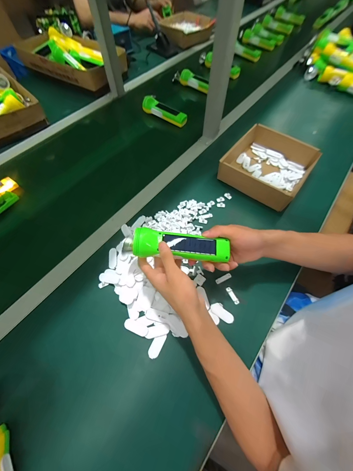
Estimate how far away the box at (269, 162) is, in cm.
56.5
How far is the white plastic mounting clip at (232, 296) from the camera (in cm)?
42.0
